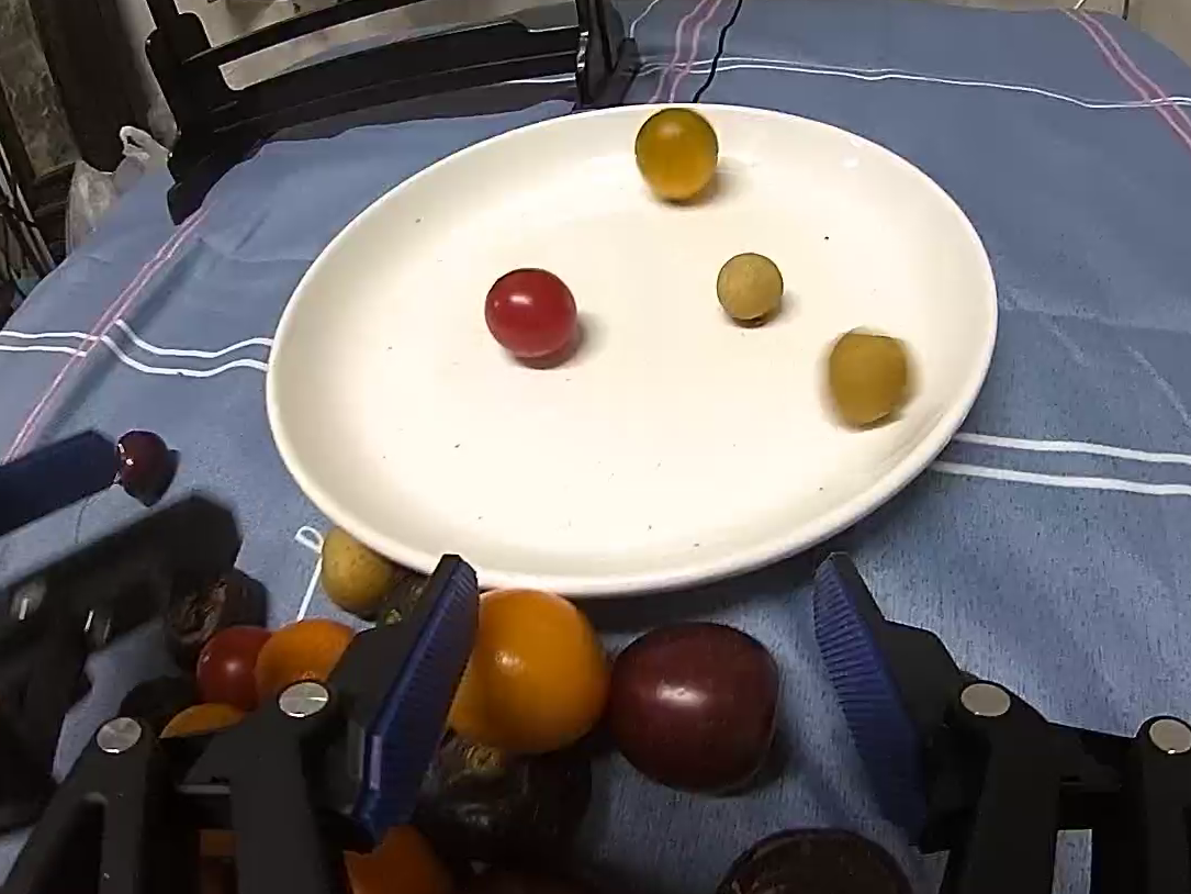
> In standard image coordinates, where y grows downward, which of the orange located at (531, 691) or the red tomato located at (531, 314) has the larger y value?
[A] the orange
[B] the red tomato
A
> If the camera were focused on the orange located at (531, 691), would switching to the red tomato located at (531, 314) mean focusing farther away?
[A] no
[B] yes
B
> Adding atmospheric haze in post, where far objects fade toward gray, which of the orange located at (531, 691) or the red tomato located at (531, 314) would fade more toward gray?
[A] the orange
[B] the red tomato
B
